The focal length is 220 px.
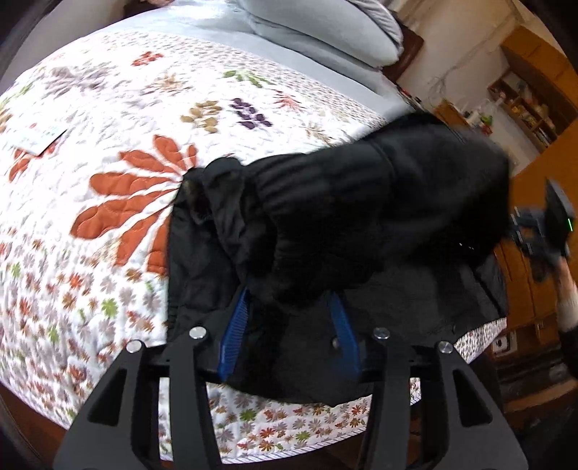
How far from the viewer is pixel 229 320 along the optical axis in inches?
3.24

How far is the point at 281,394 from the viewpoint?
0.148 m

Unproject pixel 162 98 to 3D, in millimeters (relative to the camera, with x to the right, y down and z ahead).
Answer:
(-192, -212, 241)

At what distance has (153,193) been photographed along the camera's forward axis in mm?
174

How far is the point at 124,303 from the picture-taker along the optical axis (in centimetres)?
12.3

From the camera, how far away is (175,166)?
200 mm

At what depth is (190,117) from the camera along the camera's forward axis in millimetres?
247

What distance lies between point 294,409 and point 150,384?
0.508ft

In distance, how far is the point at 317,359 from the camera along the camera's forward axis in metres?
0.165

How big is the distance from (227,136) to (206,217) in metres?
0.155

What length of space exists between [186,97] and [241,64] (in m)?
0.271

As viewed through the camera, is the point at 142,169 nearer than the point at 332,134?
Yes

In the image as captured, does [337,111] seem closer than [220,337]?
No

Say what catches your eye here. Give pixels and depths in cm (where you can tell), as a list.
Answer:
- black pants (361,216)
- floral quilt (126,144): 17.8 cm
- small white card (39,137)

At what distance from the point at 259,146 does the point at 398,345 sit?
285 mm

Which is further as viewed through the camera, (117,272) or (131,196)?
(131,196)

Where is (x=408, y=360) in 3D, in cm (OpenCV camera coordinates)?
(3.9, 4.0, 5.8)

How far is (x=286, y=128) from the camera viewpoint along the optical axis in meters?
0.343
